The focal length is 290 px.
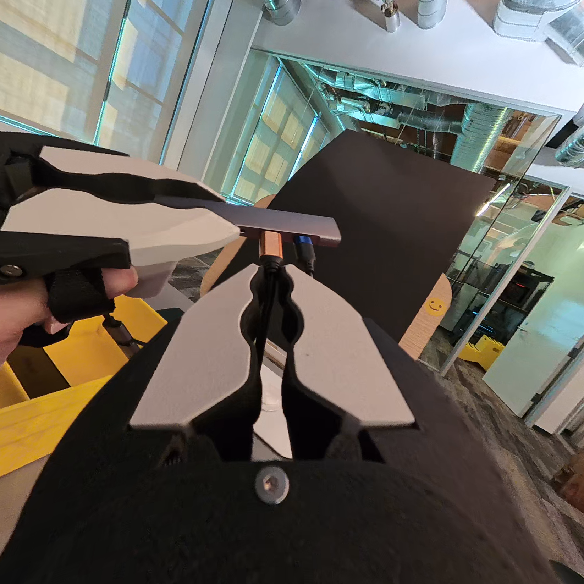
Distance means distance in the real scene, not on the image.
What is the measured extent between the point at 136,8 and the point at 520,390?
5614mm

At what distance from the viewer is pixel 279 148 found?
4.88 meters

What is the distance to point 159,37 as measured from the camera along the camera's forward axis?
2555mm

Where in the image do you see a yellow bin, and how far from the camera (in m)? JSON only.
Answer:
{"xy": [9, 424], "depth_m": 0.222}

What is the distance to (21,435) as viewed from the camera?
240 millimetres

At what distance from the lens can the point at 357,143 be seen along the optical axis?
54.4 cm

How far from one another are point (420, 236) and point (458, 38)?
2.86 meters

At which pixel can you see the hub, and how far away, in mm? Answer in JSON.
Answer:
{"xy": [289, 221], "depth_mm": 160}

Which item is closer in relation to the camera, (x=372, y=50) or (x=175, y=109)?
(x=372, y=50)

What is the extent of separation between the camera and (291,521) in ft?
0.15

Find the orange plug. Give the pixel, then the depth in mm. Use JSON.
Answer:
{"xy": [270, 243], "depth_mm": 146}

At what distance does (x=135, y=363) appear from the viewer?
0.08m

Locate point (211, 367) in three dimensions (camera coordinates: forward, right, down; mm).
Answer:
(77, -22, 20)

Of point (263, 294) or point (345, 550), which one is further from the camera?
point (263, 294)

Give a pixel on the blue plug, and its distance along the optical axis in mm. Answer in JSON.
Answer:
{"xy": [304, 243], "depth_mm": 153}

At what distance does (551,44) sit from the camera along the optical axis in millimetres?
2061

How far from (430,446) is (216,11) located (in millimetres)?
4041

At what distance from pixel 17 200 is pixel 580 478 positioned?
3269 mm

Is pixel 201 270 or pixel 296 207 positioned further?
pixel 201 270

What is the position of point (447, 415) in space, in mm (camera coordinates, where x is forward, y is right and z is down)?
(69, 36, 28)

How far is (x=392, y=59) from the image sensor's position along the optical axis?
8.068 ft
